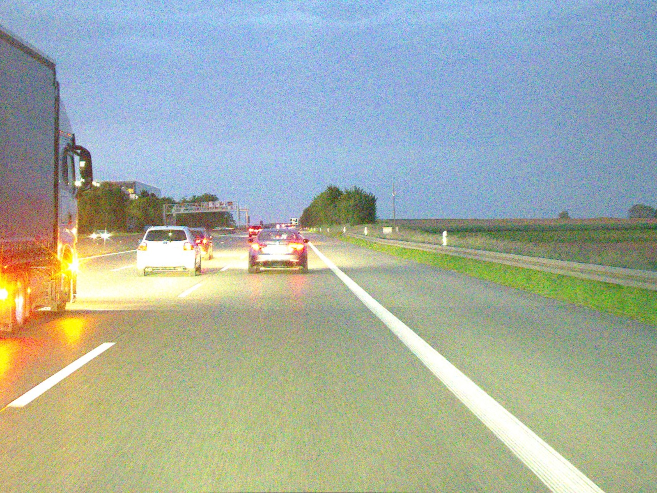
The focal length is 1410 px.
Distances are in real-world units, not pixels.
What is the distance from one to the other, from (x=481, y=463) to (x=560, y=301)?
19224mm

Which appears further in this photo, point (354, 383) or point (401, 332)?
point (401, 332)

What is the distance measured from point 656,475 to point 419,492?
1.59 metres

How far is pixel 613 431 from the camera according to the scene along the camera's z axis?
10.5 metres

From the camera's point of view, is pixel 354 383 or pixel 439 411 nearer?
pixel 439 411

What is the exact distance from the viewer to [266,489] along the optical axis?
322 inches

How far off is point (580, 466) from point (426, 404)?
3227 millimetres

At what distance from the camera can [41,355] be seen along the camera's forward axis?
16.3 metres

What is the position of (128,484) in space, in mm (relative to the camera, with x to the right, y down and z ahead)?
(-1168, 1382, 8214)

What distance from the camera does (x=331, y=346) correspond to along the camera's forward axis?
17.6 meters

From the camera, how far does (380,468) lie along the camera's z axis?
8.73 m

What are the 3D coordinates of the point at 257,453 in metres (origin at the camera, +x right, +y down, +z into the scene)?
(-0.48, 1.37, 9.39)

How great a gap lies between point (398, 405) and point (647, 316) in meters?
12.1

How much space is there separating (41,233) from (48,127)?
1732 millimetres

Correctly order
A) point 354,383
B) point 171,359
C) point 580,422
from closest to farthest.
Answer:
point 580,422, point 354,383, point 171,359

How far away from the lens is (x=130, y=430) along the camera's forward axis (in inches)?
407

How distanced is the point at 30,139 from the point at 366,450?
10.8 meters

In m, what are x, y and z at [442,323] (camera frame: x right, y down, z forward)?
(1.76, 1.18, 21.73)

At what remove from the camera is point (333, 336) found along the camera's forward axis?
19.2 meters

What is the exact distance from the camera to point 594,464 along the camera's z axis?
29.5ft

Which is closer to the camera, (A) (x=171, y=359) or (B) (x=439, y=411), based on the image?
(B) (x=439, y=411)

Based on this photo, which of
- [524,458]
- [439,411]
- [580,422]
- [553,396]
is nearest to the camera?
[524,458]

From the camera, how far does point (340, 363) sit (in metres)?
15.4
